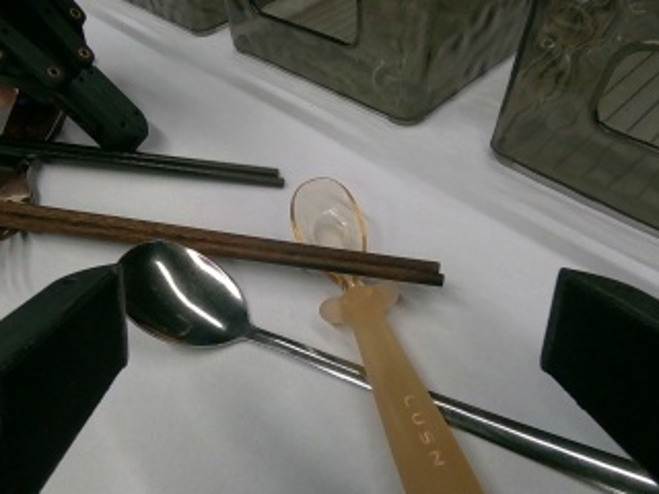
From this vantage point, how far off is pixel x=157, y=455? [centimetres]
About 12.9 centimetres.

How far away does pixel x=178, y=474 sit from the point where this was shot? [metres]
Its depth is about 0.125 metres.

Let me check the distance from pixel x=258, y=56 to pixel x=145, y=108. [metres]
About 0.078 metres, straight-line.

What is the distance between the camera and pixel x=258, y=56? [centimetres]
About 27.9 centimetres.

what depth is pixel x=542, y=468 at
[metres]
Estimated at 0.125 metres.

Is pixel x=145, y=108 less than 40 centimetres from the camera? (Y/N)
Y

